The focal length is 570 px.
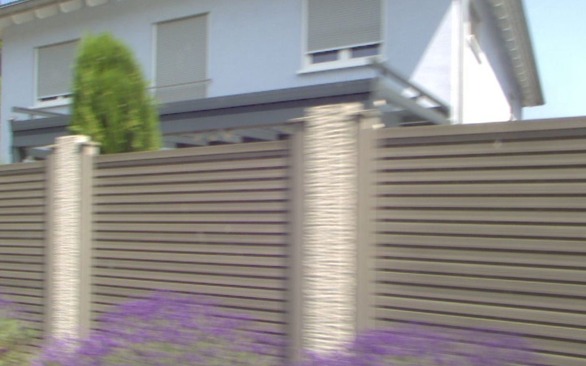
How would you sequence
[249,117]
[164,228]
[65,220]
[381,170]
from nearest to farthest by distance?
[381,170] → [164,228] → [65,220] → [249,117]

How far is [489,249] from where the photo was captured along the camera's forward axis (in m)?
2.88

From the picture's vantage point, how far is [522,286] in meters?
2.78

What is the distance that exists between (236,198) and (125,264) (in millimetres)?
1099

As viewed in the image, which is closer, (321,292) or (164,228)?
(321,292)

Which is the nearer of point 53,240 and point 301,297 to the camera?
point 301,297

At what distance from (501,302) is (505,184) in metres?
0.57

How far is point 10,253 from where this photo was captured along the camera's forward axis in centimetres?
486

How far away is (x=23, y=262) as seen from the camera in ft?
15.6

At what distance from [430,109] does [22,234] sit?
462cm

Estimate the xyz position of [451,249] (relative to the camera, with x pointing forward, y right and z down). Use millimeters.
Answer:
(2965, 828, 334)

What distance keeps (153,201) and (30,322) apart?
159cm

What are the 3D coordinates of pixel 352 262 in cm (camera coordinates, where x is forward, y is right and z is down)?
(321, 34, 44)

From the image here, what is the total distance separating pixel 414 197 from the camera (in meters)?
3.11

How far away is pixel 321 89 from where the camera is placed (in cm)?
530

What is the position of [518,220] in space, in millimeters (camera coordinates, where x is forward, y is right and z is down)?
(2803, 1110, 179)

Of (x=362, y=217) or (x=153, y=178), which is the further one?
(x=153, y=178)

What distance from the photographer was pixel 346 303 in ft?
10.5

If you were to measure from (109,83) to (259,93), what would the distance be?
144cm

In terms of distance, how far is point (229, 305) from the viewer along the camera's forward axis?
361cm

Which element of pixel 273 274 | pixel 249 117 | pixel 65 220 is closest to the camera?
pixel 273 274

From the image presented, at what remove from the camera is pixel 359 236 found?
3183mm

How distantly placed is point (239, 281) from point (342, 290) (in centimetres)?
75
